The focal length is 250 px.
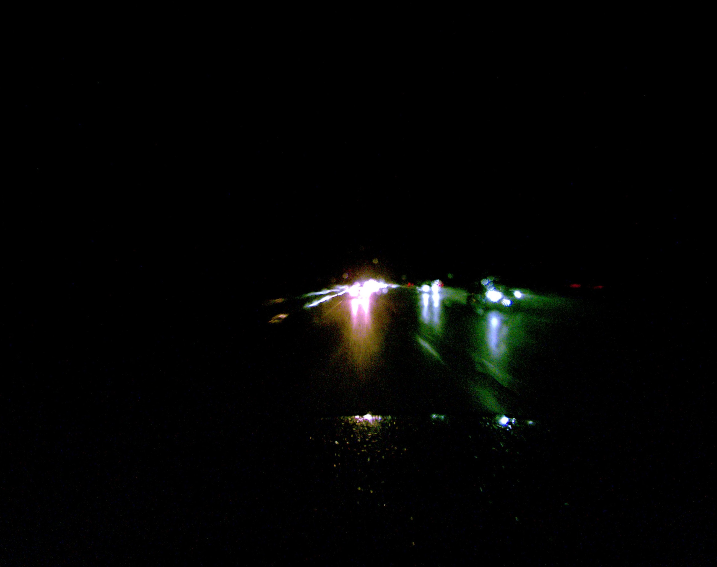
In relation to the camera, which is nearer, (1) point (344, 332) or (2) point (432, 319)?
(1) point (344, 332)

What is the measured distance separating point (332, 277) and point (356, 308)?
55.8 metres

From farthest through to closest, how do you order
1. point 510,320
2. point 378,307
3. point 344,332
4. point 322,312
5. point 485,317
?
point 378,307, point 322,312, point 485,317, point 510,320, point 344,332

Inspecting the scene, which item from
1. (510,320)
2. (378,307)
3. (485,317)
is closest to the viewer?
(510,320)

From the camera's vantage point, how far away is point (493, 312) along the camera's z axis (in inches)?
502

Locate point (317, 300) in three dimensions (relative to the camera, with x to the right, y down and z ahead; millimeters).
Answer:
(-4350, 1483, 25690)

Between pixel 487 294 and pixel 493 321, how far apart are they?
5.97 m

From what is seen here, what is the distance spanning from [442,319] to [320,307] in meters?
9.94

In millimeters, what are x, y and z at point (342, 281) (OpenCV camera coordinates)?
(-5327, -1474, 76022)

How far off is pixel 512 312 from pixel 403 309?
5.73m

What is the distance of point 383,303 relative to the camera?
21.1m

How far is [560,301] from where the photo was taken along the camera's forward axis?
17.5 meters

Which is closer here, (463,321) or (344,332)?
(344,332)

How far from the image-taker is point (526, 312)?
12.2 metres

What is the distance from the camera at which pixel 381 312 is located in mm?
14020

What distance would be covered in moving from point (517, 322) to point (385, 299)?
16577 mm

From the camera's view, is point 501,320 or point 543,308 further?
point 543,308

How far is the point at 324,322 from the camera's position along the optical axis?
11196 mm

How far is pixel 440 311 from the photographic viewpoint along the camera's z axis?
46.2 ft

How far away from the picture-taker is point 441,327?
903cm

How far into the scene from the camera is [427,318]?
37.7ft

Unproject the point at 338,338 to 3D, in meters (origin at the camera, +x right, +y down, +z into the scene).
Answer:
(-0.68, 1.63, 7.83)

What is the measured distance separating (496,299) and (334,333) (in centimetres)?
1109
